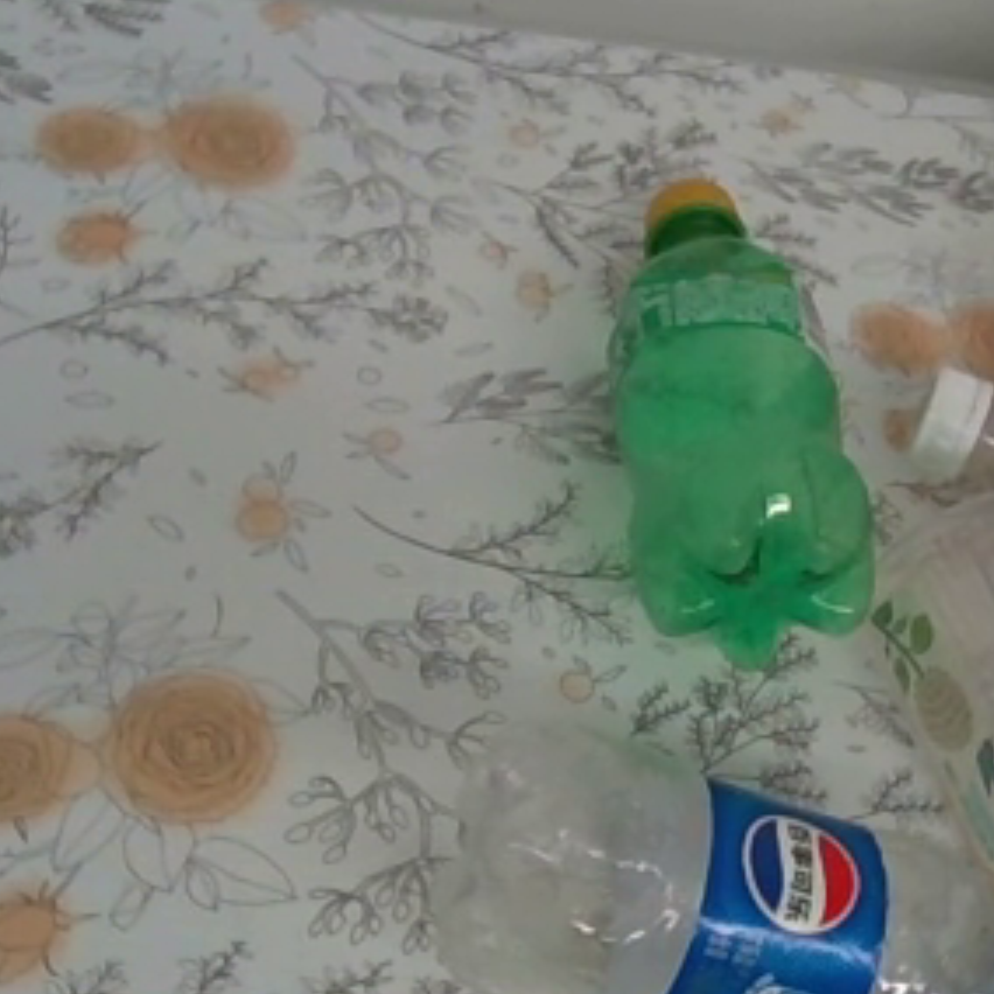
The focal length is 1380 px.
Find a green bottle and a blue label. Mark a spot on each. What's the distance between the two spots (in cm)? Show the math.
Green bottle: at (747, 537), depth ≈ 32.8 cm
Blue label: at (785, 953), depth ≈ 27.9 cm
Gap in the image plane ≈ 8.4 cm
Depth gap = 32.8 - 27.9 = 4.9 cm
Distance = √(gap in the image plane² + depth gap²) = √(8.4² + 4.9²) = 9.7 cm
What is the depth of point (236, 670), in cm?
34.3
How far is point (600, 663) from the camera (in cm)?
36.9
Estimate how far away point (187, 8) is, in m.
0.458
